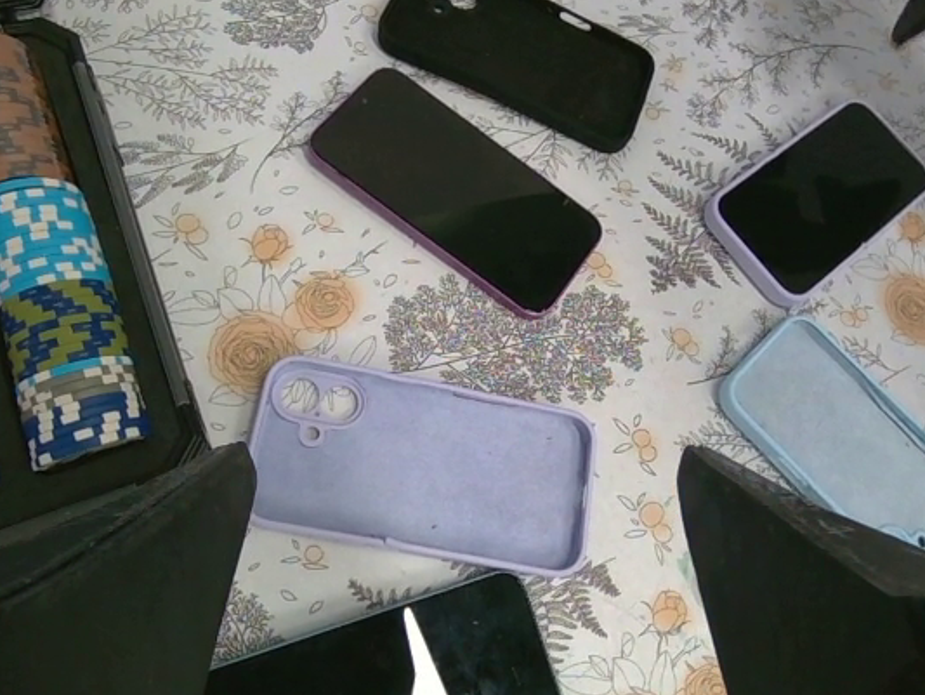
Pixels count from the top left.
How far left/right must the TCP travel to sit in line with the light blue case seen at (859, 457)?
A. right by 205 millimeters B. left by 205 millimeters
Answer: A. right by 205 millimeters
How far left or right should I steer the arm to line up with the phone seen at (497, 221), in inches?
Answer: Right by 0.7 inches
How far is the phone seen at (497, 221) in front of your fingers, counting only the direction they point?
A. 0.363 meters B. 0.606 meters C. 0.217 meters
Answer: C. 0.217 meters
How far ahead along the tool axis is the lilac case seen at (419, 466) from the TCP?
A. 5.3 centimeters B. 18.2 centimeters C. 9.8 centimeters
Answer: C. 9.8 centimeters
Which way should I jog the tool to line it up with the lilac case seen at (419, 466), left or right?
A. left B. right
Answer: A. left
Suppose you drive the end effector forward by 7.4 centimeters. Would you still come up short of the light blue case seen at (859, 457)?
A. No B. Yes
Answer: B. Yes
